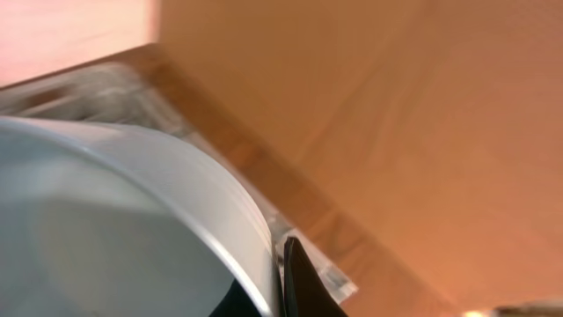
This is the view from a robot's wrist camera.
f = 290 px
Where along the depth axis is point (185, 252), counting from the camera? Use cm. 11.4cm
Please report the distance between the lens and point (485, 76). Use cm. 30.7cm
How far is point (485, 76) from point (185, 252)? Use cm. 34.9cm
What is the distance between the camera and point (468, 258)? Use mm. 442mm
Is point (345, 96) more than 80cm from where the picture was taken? No
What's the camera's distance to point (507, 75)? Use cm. 29.7cm
